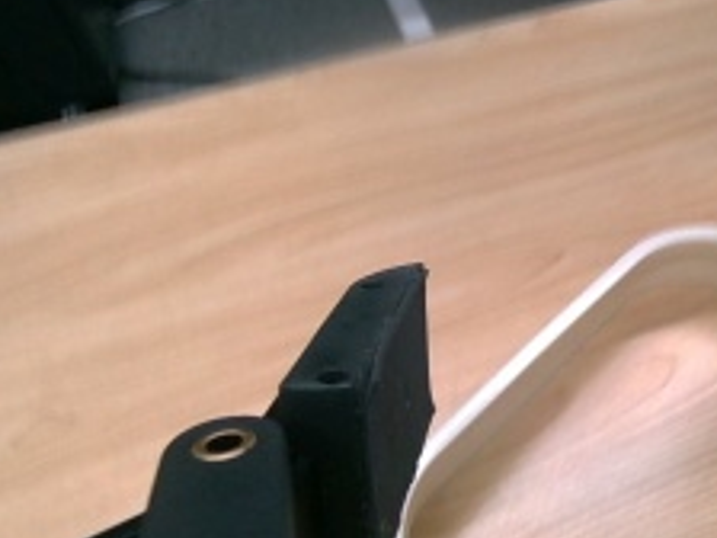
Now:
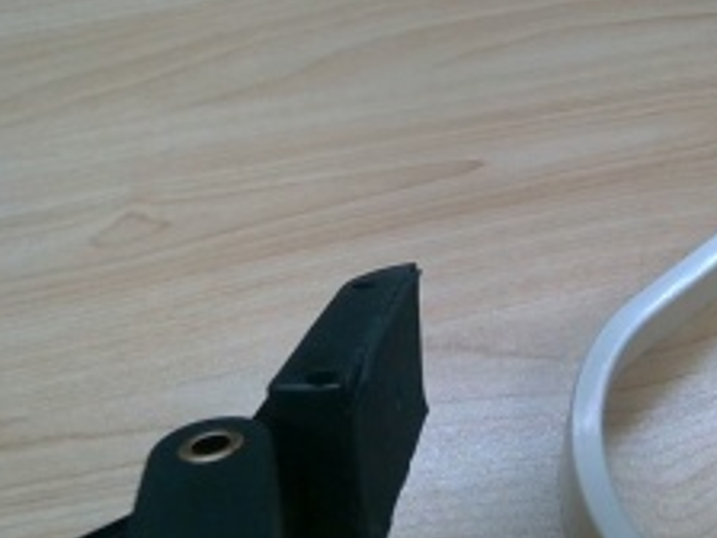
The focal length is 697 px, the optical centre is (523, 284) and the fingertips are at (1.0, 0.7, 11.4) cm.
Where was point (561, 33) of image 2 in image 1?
[389, 213]
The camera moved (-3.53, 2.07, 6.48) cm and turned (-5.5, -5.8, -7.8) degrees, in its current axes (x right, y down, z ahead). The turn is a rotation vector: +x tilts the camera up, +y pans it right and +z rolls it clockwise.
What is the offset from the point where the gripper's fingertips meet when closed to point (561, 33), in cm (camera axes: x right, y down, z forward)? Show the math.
In image 1: (389, 213)
Lens distortion: small
Without the rotation = (389, 213) rotated by (5.5, 5.8, 7.8) degrees = (475, 133)
Parallax in y = 133 - 33 = 100 px
Pixels from centre = 133 - 284 = -151 px
Depth = (focal length * move down - pixels from centre * move ahead) / parallax = (697 * 2.07 - (-151) * 6.48) / 100 = (1442.79 - (-978.48)) / 100 = 2421.27 / 100 = 24.2 cm
Right of the camera = (x - centre x) * depth / focal length = (561 - 523) * 24.2 / 697 = 1.3 cm
Down from the camera = (y - centre y) * depth / focal length = (33 - 284) * 24.2 / 697 = -8.7 cm
Offset = (right, down, depth) - fingertips = (1.3, -8.7, 24.2) - (1.0, 0.7, 11.4) = (0.3, -9.4, 12.8) cm
Would closing now pinch that exact spot? no
